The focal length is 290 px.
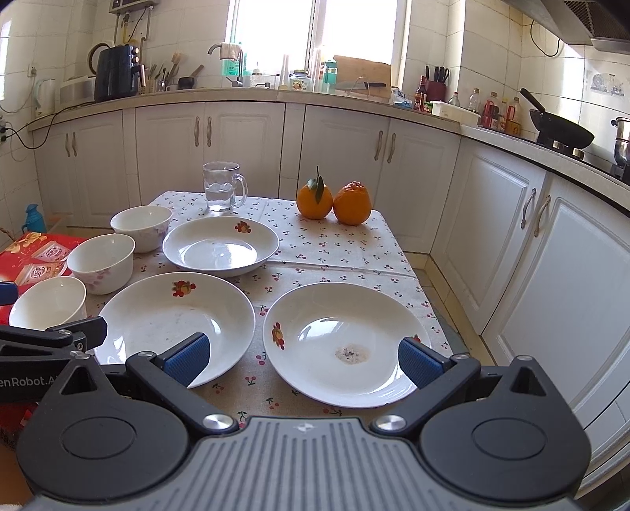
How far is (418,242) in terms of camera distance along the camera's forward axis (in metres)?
1.490

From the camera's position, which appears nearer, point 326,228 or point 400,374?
point 400,374

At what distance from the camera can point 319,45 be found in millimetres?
1405

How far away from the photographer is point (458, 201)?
123.6 centimetres

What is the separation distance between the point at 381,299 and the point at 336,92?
1.455 m

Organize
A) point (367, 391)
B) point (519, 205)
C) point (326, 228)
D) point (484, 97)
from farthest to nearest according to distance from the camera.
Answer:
point (484, 97), point (519, 205), point (326, 228), point (367, 391)

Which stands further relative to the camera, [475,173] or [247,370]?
[475,173]

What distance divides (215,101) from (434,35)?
140.8 cm

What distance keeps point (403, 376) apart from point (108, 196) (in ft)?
5.520

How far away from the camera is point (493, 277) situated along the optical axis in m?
0.936

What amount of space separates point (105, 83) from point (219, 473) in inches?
66.57

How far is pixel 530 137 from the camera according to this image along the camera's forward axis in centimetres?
114.5

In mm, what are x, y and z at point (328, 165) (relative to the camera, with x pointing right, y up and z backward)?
(110, 480, -1283)

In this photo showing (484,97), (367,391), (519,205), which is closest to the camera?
(367,391)

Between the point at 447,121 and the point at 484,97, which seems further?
the point at 484,97

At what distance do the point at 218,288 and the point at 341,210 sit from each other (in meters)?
0.348

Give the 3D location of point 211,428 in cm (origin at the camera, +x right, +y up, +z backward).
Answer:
(-2.0, -3.4, -5.3)

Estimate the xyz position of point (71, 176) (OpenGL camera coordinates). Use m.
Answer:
(-1.369, 0.549, -1.246)

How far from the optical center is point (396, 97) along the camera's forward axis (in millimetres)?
1438

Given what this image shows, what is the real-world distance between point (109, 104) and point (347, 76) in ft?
4.220

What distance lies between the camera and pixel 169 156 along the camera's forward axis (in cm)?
124.2

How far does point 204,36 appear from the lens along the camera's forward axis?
1278mm

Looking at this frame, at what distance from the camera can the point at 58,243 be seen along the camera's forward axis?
0.476 m
